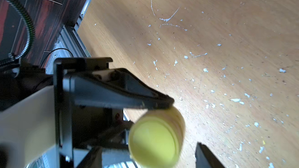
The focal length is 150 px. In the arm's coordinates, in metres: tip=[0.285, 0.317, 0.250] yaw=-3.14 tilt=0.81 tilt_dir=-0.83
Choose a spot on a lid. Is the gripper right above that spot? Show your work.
Lid: at (154, 141)
Spot straight below the gripper: (145, 154)
Error right in the picture ≈ 0.006 m
Error up in the picture ≈ 0.008 m
Picture right, in the arm's axes = (cos(yaw), sin(yaw)) = (cos(-3.14), sin(-3.14)) = (-1.000, -0.002)
Picture up, in the arm's axes = (-sin(yaw), cos(yaw)) = (0.002, -1.000)
Move = error right * picture right + error up * picture up = 0.006 * (-1.000, -0.002) + 0.008 * (0.002, -1.000) = (-0.006, -0.008) m
Target = tip + move = (0.285, 0.317) + (-0.006, -0.008) = (0.279, 0.309) m
Length of the move = sqrt((-0.006)^2 + (-0.008)^2) = 0.010 m
Lined up (within 0.02 m)? 0.010 < 0.02, so yes
